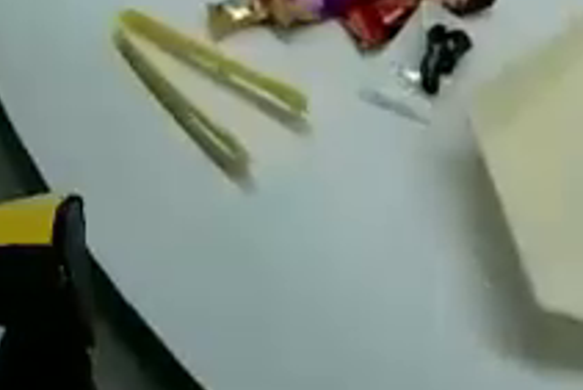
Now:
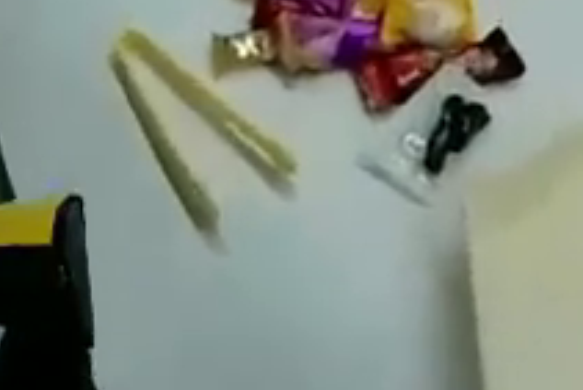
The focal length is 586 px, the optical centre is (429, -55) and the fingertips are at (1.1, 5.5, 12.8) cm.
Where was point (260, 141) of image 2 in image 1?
[269, 88]
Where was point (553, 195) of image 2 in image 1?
[541, 96]
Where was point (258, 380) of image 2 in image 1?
[308, 297]
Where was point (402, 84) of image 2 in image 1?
[387, 22]
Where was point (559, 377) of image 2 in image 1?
[579, 248]
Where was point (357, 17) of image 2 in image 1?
out of view
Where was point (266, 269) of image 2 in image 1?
[294, 197]
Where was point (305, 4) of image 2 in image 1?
out of view
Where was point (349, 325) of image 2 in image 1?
[378, 232]
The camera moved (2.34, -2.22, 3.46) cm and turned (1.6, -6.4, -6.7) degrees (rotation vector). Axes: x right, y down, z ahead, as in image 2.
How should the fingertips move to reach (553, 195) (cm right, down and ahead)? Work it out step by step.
Match in image 1: (541, 96)
Lens distortion: too large to triangulate
Depth by eye ≈ 26.5 cm
Right of the camera ≈ 6.2 cm
Down from the camera ≈ 12.3 cm
Offset = (right, down, depth) − fingertips = (6.2, 12.3, 26.5) − (1.1, 5.5, 12.8) = (5.1, 6.8, 13.7) cm
Would closing now pinch that exact spot? no
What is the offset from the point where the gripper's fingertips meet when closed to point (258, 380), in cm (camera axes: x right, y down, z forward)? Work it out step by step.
Match in image 1: (308, 297)
Lens distortion: too large to triangulate
Depth by eye ≈ 17.8 cm
Right of the camera ≈ -6.8 cm
Down from the camera ≈ 17.3 cm
Offset = (right, down, depth) − fingertips = (-6.8, 17.3, 17.8) − (1.1, 5.5, 12.8) = (-7.9, 11.8, 5.0) cm
Would closing now pinch that exact spot? no
